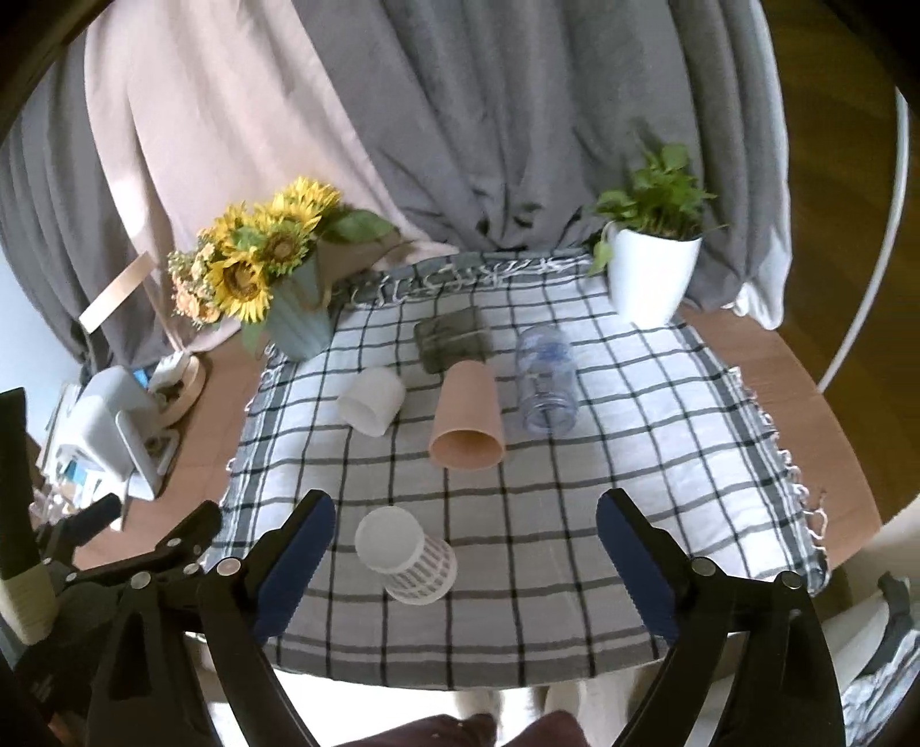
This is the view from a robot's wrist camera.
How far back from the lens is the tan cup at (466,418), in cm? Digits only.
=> 33.1
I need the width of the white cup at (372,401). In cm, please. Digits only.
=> 6.6
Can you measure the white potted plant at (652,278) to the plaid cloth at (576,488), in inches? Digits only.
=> 11.8
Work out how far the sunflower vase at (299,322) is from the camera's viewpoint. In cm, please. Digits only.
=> 48.3
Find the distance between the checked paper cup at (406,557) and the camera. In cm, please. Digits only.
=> 22.9
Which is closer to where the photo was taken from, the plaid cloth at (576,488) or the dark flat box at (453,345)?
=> plaid cloth
